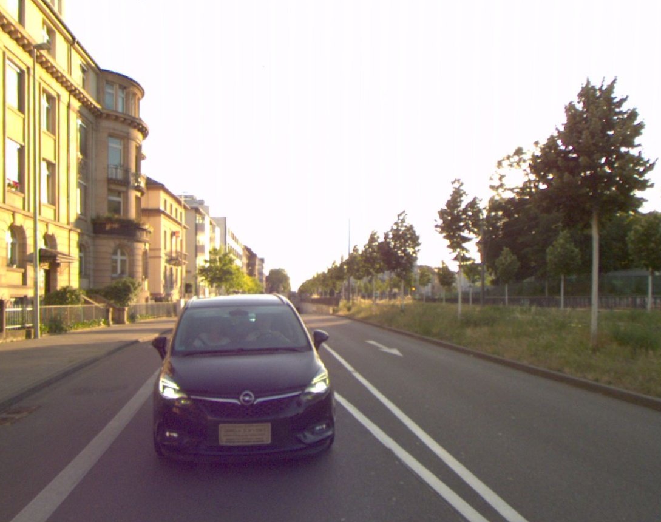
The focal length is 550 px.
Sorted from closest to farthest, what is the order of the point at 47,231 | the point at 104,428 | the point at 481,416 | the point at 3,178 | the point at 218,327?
the point at 218,327, the point at 104,428, the point at 481,416, the point at 3,178, the point at 47,231

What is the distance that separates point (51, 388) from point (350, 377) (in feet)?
19.1

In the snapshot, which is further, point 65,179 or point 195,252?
point 195,252

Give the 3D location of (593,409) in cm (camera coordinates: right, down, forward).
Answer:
(357, 209, 809)

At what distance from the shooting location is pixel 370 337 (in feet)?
68.8

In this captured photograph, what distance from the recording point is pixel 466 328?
66.3ft

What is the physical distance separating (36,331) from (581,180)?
652 inches

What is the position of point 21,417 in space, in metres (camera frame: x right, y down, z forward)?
(-4.66, 2.34, 7.58)

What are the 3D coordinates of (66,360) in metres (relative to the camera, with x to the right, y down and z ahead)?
(-6.85, 2.54, 13.26)

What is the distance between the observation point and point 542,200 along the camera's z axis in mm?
14106

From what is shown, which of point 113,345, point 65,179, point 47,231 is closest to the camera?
point 113,345

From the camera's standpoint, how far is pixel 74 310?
2309cm

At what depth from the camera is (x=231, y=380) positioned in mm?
5156

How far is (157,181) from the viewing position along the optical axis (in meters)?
54.5

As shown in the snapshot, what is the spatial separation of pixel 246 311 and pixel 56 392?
5367 millimetres

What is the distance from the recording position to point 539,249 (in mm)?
74612

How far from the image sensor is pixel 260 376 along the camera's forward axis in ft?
17.6

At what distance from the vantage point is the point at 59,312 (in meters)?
23.4

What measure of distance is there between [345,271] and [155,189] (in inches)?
881

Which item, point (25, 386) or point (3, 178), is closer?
point (25, 386)

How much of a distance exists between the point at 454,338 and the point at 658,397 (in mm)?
9629

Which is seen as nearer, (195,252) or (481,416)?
(481,416)

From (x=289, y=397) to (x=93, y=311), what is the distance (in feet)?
78.8
